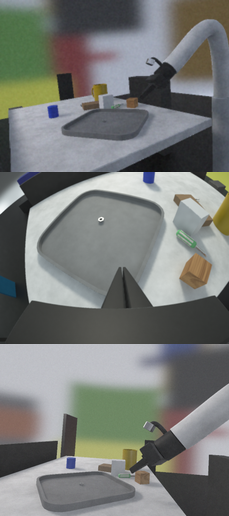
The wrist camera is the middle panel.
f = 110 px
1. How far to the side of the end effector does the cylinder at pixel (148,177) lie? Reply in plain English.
Estimate: 12.0 cm to the right.
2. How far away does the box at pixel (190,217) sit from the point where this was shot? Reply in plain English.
The camera is 19.7 cm from the box at pixel (190,217).
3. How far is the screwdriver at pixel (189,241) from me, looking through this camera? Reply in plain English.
Depth: 21.3 cm.
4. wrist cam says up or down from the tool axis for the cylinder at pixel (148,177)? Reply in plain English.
Looks like up.
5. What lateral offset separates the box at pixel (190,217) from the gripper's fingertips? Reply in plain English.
Around 15.6 cm to the right.
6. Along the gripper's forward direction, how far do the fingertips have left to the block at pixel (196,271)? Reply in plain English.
1.2 cm from the fingertips.
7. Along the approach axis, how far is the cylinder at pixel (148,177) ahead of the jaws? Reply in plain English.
30.3 cm along the approach axis.
